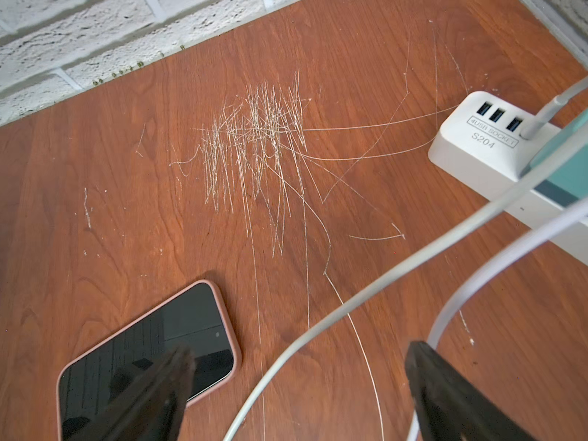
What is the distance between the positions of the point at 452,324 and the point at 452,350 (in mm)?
15

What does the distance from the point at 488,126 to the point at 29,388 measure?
16.65 inches

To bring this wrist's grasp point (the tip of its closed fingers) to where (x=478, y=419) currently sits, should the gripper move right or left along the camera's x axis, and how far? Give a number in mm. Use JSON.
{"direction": "right", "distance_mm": 42}

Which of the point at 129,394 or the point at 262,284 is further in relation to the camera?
the point at 262,284

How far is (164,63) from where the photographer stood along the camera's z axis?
1.100ft

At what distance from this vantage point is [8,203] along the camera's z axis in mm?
315

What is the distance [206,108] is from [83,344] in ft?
0.808

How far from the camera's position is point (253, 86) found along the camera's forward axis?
28.1cm

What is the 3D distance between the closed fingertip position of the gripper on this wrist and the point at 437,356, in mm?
47

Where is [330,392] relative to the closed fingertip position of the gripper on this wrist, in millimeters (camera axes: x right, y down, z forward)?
(22, 60, 74)

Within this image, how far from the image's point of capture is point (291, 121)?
25.2 cm

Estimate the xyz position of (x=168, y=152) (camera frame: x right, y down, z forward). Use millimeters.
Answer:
(-140, -71, 279)

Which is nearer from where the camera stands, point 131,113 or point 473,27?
point 473,27

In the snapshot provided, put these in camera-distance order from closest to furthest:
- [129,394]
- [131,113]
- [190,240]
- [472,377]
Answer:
[129,394] → [472,377] → [190,240] → [131,113]

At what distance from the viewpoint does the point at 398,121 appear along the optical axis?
0.222m

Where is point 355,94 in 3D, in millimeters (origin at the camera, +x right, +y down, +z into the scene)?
(61, -117, 244)

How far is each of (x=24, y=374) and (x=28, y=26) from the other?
0.362 meters

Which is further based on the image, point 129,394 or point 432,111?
point 432,111

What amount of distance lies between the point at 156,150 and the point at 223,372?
22.9 centimetres

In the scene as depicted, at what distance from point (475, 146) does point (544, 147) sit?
0.120 feet

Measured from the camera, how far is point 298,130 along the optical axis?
0.246 meters

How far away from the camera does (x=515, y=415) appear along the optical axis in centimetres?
14.3

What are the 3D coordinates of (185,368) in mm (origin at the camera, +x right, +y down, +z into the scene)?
(-40, 51, 93)

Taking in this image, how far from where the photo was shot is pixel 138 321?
0.218 meters

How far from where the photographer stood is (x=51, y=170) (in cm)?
31.7

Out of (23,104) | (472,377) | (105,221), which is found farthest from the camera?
(23,104)

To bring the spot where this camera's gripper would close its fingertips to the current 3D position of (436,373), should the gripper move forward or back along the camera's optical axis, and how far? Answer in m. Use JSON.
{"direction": "back", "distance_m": 0.019}
